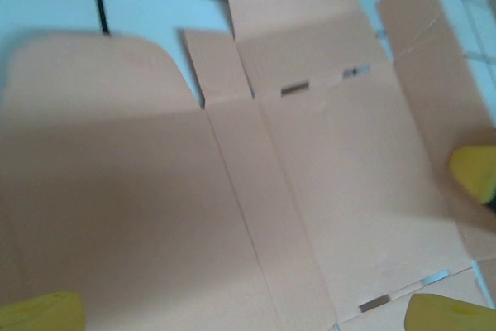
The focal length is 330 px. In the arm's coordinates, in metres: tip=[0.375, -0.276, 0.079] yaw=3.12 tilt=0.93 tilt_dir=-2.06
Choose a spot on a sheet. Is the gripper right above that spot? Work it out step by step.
Sheet: at (226, 221)
Going straight down, the gripper lands at: (164, 306)
Gap right in the picture ≈ 0.030 m
Gap up in the picture ≈ 0.043 m
Picture right, in the arm's axes = (cos(yaw), sin(yaw)) = (cos(3.12), sin(3.12)) = (-1.000, 0.022)
Picture up, in the arm's axes = (-sin(yaw), cos(yaw)) = (-0.022, -1.000)
Move = gap right × picture right + gap up × picture up = 0.030 × (-1.000, 0.022) + 0.043 × (-0.022, -1.000) = (-0.031, -0.042) m
Goal = tip + move = (0.375, -0.276) + (-0.031, -0.042) = (0.344, -0.318) m
Distance to move = √((-0.031)² + (-0.042)²) = 0.052 m
Lined up (within 0.02 m)? 0.052 ≥ 0.02, so no
